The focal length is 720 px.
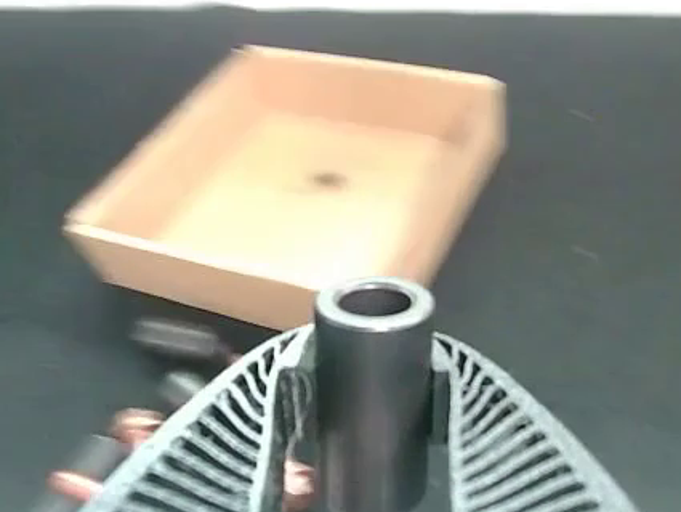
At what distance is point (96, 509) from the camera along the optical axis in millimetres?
89

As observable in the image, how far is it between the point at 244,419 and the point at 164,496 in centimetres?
2.0

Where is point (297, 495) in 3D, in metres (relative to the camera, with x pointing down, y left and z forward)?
(0.086, 0.015, 0.268)

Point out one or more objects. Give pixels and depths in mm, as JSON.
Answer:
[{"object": "sleeve", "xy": [374, 421], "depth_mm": 120}]

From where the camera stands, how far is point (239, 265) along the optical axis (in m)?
0.312

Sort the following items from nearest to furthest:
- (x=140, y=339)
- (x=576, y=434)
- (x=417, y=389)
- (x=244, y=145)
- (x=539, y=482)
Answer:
(x=539, y=482) < (x=417, y=389) < (x=576, y=434) < (x=140, y=339) < (x=244, y=145)

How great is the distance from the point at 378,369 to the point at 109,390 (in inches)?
9.63

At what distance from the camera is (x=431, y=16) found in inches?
19.68

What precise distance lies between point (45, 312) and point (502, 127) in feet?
0.848

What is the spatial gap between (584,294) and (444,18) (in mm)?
258

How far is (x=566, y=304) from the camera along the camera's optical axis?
31.5 cm

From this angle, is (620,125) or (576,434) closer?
(576,434)

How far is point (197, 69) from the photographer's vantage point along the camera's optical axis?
502mm

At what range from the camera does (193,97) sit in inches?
18.95

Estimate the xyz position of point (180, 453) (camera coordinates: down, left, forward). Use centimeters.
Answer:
(2.6, 2.1, 9.7)

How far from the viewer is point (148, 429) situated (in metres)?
0.306

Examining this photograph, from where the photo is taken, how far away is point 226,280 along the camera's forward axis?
0.322m
